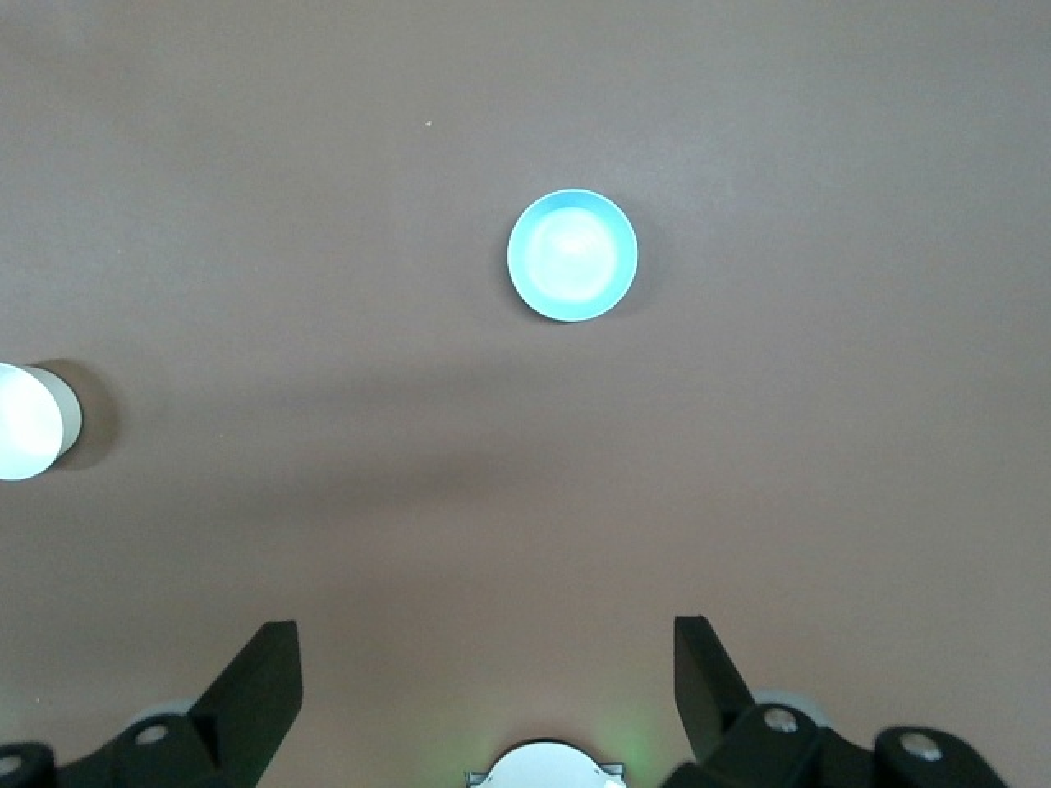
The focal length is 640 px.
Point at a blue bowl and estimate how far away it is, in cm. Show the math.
Pixel: (573, 256)
Edge pixels: (506, 256), (637, 256)
Span in the image = 637 - 506 = 131 px
Real span ≈ 12.4 cm
Distance = focal length · real span / span in the image = 640 · 12.4 / 131 = 60.6 cm
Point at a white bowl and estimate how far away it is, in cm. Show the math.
Pixel: (28, 421)
Edge pixels: (41, 368), (41, 473)
Span in the image = 473 - 368 = 105 px
Real span ≈ 10.5 cm
Distance = focal length · real span / span in the image = 640 · 10.5 / 105 = 64.0 cm
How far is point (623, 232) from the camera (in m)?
0.599
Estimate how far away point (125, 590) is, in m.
0.710
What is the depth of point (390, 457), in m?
0.672
